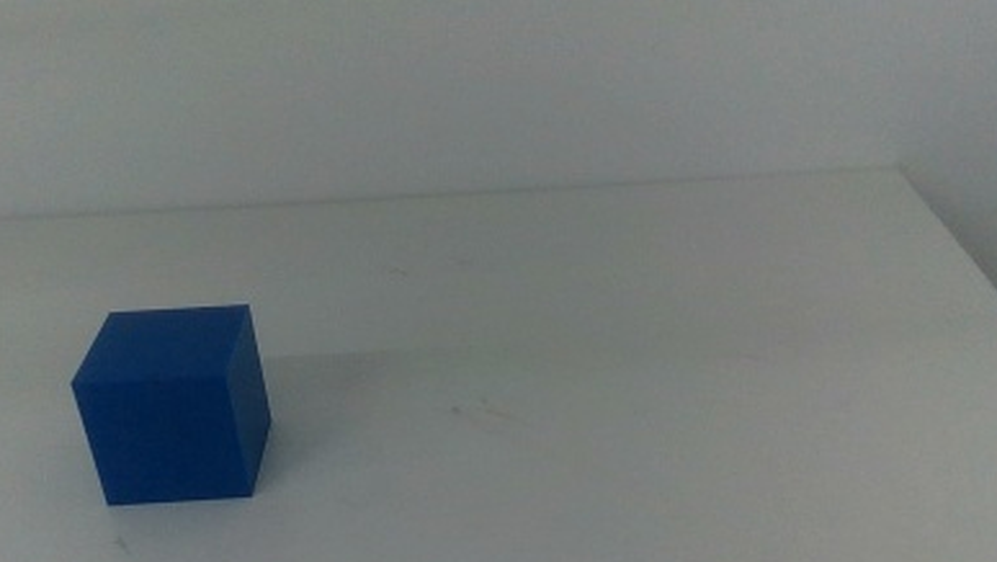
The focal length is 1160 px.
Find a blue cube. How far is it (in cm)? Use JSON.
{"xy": [173, 400], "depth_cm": 38.7}
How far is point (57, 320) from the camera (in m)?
0.54
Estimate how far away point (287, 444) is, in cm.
43.7
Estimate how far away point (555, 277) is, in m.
0.55
